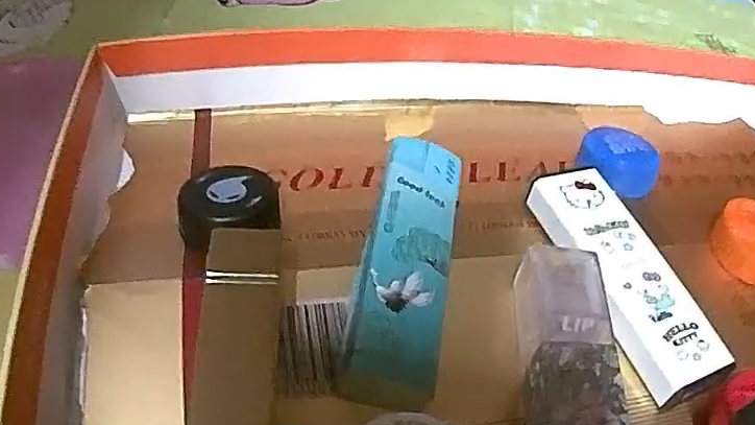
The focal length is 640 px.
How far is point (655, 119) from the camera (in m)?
0.259
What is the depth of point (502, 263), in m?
0.183
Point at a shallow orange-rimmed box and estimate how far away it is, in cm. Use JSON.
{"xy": [50, 217], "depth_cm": 14.3}
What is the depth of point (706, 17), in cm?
38.2
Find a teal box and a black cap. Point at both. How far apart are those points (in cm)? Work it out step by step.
Teal box: pixel (405, 269), depth ≈ 15.9 cm
Black cap: pixel (229, 207), depth ≈ 16.9 cm
Gap across the image ≈ 5.1 cm
Depth gap = 16.9 − 15.9 = 1.0 cm
Straight-line distance = √(gap across the image² + depth gap²) = √(5.1² + 1.0²) = 5.2 cm
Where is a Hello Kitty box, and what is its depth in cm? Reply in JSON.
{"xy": [629, 285], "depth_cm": 16.9}
